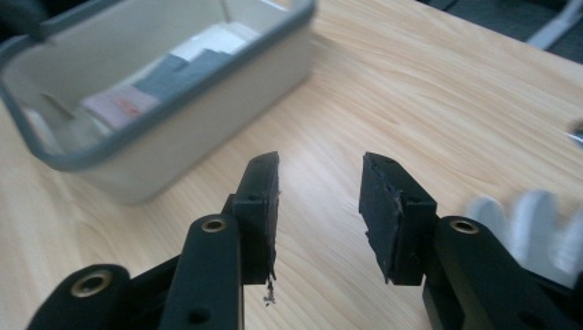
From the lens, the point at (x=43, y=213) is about two hundred seventy-seven millimetres away.
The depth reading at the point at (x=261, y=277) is seventy-nine millimetres.
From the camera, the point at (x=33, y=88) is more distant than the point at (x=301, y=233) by fifty-six millimetres.
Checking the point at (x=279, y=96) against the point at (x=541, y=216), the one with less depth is the point at (x=541, y=216).
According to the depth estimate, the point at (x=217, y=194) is two hundred seventy millimetres from the camera.
